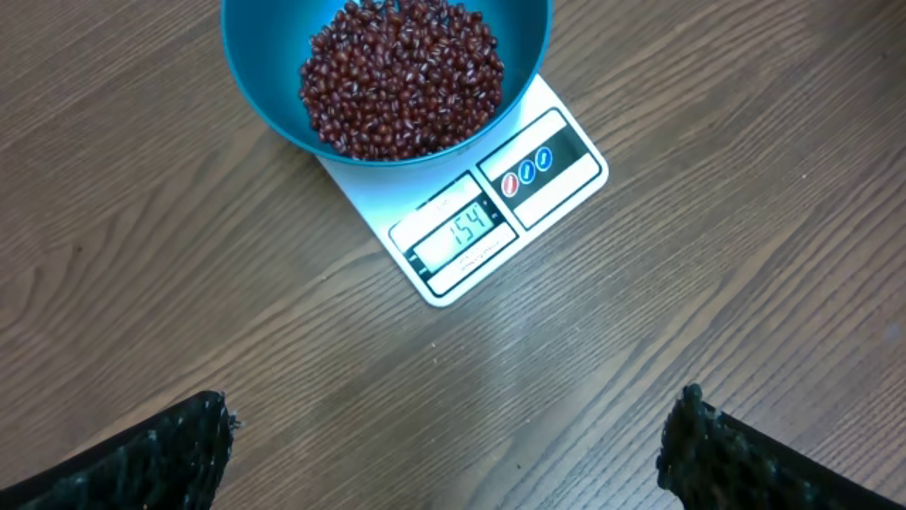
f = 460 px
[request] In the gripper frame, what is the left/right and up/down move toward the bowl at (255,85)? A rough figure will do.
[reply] 10 centimetres left; 5 centimetres up
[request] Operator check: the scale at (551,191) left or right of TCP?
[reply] right
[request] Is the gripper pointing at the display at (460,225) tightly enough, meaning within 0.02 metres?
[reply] no
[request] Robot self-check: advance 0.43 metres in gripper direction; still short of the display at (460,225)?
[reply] no
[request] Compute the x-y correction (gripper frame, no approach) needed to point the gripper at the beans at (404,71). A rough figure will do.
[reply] 3 centimetres left; 5 centimetres up
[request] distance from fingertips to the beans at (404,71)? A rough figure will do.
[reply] approximately 23 centimetres
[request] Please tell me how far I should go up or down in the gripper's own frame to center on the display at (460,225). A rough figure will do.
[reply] 4 centimetres down
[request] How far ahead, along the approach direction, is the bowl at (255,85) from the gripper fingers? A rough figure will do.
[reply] approximately 18 centimetres
